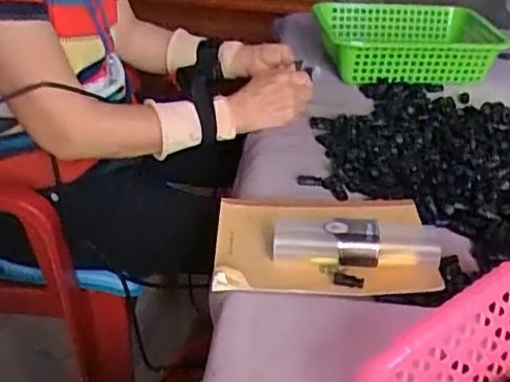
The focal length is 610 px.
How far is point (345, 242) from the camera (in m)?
0.570
